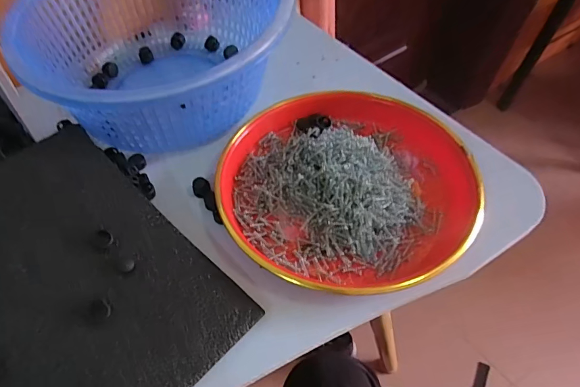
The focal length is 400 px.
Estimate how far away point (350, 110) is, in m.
0.341
